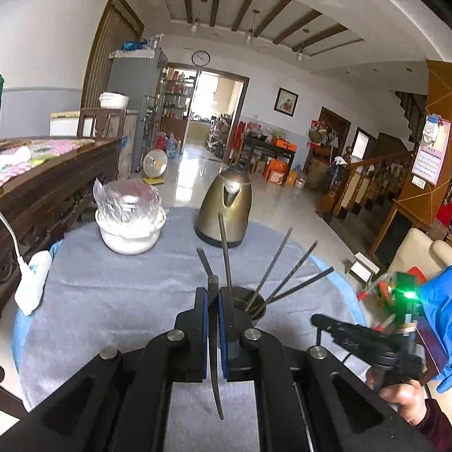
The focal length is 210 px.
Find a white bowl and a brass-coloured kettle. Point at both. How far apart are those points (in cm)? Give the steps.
White bowl: at (111, 100), depth ~ 172.0 cm
Brass-coloured kettle: at (229, 193), depth ~ 56.0 cm
Difference across the image ~ 169.0 cm
Depth difference = 172.0 - 56.0 = 116.0 cm
Distance = sqrt(difference across the image**2 + depth difference**2) = sqrt(169.0**2 + 116.0**2) = 205.0 cm
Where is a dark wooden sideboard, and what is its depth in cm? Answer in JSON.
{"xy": [30, 196], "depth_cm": 34.5}
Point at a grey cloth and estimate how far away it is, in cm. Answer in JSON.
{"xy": [101, 298], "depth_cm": 38.8}
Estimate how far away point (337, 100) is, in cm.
354.4
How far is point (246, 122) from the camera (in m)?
4.05
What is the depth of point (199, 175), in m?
3.28
